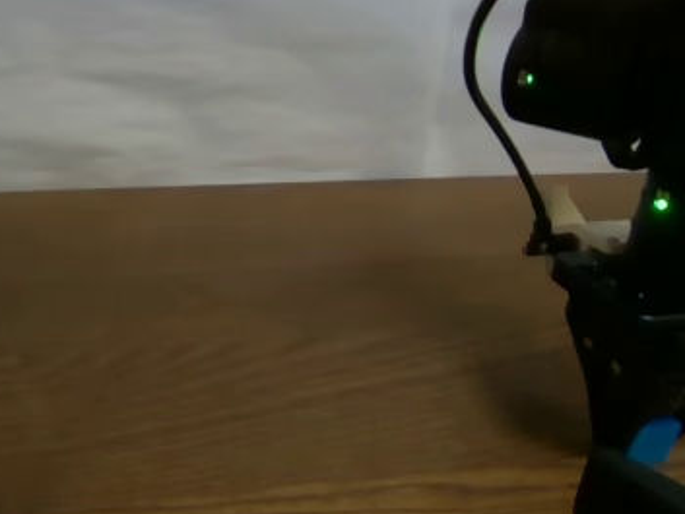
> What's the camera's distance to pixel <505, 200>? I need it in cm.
65.2 cm.
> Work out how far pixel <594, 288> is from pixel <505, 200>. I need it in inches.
13.7 in.
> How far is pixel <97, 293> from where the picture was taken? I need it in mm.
446 mm.
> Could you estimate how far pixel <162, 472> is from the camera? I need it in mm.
311 mm.
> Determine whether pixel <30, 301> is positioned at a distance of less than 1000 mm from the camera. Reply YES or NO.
YES.
